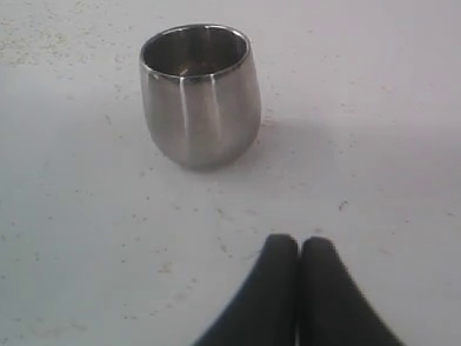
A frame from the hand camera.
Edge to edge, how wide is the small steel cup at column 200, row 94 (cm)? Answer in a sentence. The span of the small steel cup at column 200, row 94 from edge to edge is 7.5 cm.
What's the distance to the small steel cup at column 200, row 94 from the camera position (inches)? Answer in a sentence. The estimated depth of the small steel cup at column 200, row 94 from the camera is 13.8 in.
